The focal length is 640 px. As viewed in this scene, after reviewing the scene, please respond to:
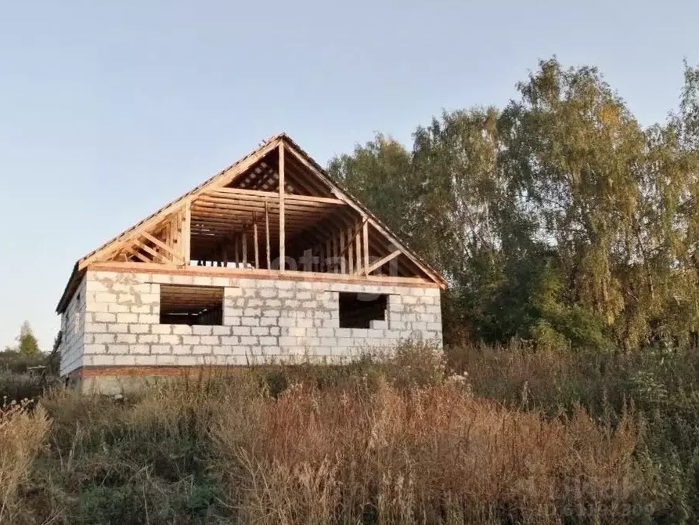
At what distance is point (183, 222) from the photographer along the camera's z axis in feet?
48.8

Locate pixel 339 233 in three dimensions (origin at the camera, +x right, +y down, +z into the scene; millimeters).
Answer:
(-284, -808, 17606)

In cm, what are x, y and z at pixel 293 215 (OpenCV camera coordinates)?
(-150, -128, 1724)

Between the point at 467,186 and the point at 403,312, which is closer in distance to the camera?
the point at 403,312

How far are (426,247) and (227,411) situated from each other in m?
21.4

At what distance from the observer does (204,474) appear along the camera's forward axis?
637 centimetres

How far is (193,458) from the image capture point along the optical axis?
22.3ft

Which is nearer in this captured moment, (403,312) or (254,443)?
(254,443)

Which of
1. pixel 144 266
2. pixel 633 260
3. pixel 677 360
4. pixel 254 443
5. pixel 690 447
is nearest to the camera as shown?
pixel 254 443

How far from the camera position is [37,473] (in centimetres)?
589

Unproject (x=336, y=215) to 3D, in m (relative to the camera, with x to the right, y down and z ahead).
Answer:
(-0.34, -1.27, 17.38)

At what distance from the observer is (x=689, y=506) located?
4787mm

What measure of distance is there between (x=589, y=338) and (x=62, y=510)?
1824 cm

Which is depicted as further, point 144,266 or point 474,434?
point 144,266

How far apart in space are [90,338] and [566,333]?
1456 cm

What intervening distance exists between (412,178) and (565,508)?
24.4 meters

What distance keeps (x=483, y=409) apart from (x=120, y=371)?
31.0 feet

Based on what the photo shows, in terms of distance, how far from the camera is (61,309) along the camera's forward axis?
61.1ft

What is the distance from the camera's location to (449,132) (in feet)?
93.0

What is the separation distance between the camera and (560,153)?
884 inches

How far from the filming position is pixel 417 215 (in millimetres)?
28113

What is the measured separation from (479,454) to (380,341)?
36.6 feet

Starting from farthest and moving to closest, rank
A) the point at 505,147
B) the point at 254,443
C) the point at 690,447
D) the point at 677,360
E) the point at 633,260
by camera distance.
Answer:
the point at 505,147, the point at 633,260, the point at 677,360, the point at 690,447, the point at 254,443
